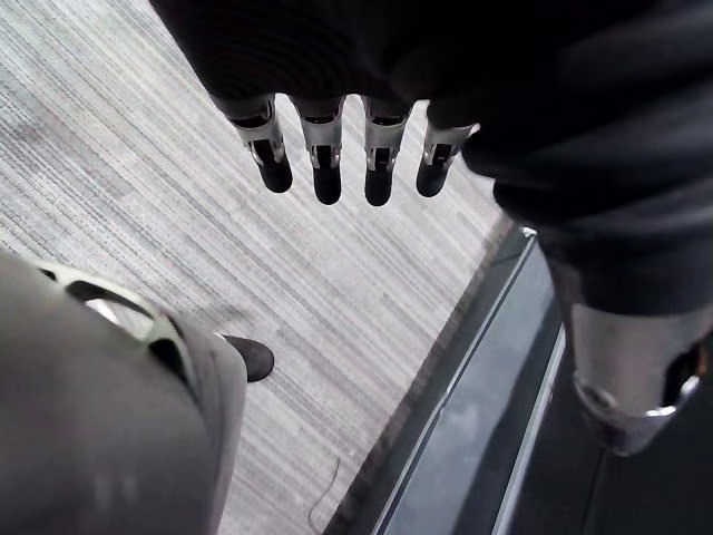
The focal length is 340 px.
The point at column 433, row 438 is 13 cm above the floor.
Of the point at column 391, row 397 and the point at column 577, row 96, the point at column 577, row 96 is higher.
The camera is 58 cm above the floor.
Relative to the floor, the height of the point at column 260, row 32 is 52 cm.
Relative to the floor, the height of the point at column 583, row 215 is 54 cm.
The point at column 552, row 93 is 55 cm above the floor.
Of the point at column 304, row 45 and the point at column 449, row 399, the point at column 304, row 45 is higher.
